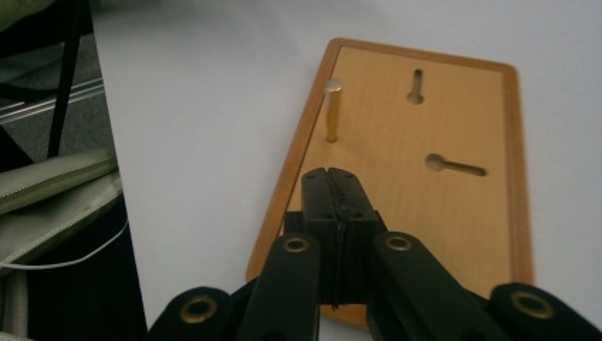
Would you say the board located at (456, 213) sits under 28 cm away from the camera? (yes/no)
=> Yes
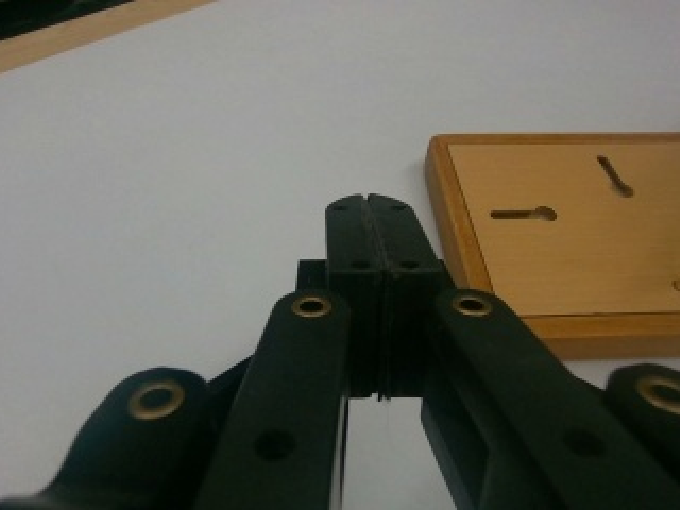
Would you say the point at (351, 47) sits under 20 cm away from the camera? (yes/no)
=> No
